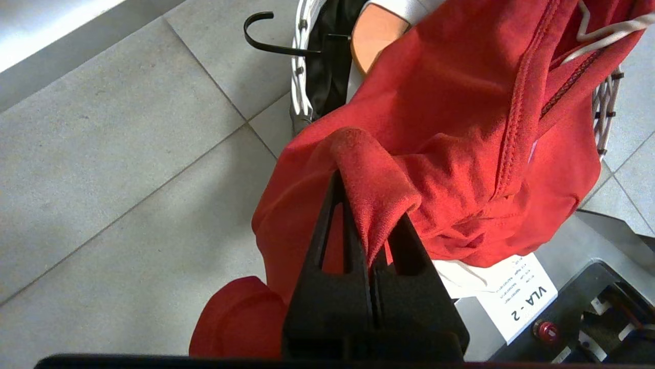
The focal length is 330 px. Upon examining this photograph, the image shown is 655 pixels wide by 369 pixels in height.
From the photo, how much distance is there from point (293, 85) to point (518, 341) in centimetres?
43.2

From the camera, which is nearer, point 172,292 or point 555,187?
point 555,187

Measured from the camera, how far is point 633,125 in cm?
81.0

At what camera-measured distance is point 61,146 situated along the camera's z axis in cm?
55.5

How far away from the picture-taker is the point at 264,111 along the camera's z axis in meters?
0.631

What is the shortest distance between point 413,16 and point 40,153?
0.617 metres

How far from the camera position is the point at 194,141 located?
60.3 cm

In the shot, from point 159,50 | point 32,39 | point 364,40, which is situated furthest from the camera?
point 159,50

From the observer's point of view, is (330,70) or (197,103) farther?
(197,103)

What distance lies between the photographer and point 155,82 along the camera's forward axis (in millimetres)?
593

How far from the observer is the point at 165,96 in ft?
1.954

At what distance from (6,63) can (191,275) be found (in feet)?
1.358

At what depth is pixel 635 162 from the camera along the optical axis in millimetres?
806

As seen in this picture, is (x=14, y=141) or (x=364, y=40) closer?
(x=364, y=40)

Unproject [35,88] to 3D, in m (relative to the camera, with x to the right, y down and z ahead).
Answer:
(-0.484, -0.162, 0.542)

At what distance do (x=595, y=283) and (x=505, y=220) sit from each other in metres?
0.306

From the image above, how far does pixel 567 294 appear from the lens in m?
0.457

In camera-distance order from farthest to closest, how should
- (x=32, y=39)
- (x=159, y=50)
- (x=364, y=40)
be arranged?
(x=159, y=50) → (x=32, y=39) → (x=364, y=40)

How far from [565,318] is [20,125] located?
2.911 feet

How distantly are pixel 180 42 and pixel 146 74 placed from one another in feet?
0.279

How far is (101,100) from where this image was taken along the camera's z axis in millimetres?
572

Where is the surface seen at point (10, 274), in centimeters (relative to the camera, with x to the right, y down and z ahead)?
(-51.2, 14.1, 52.8)

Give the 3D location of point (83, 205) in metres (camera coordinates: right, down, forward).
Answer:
(-0.417, 0.031, 0.557)
